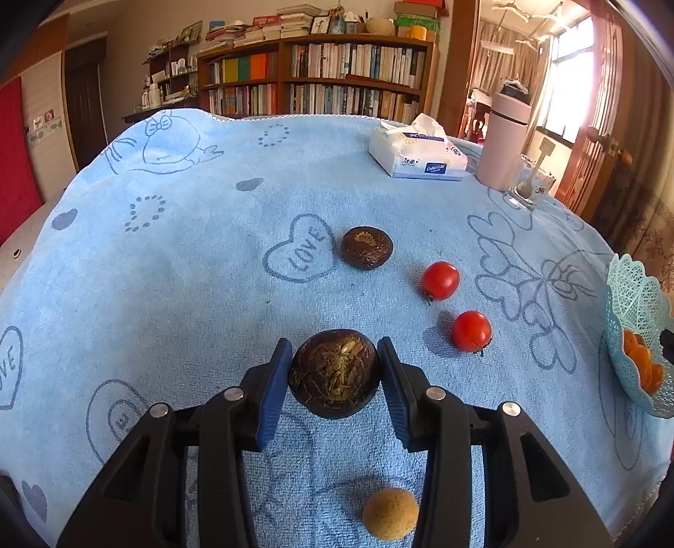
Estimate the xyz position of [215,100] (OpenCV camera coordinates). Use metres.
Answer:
(-0.880, -1.313, 1.433)

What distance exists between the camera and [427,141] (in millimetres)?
303

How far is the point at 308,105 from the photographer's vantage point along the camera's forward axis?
1.234 metres

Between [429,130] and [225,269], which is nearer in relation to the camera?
[225,269]

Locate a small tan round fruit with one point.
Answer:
(390, 513)

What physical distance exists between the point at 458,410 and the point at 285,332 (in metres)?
0.112

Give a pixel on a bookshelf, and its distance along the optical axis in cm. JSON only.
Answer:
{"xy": [320, 79], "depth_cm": 108.3}

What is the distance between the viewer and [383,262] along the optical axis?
0.189 meters

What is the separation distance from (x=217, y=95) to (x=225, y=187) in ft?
5.991

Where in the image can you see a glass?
(529, 186)

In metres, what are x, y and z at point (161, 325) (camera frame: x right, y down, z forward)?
(-0.117, 0.032, 0.145)

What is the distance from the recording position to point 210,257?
0.191m

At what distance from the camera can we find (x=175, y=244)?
196 mm

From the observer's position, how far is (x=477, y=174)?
362 mm

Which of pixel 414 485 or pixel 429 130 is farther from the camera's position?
pixel 429 130

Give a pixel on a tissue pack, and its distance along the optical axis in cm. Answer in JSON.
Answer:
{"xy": [416, 153], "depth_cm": 29.4}

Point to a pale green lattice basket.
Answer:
(632,296)

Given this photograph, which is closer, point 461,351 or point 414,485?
point 414,485

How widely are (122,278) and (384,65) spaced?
1343 millimetres

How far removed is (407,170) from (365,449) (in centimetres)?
30.7

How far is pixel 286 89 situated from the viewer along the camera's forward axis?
1.202 metres

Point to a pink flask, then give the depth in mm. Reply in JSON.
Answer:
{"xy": [502, 141], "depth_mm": 290}

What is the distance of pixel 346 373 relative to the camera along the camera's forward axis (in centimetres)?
10.0
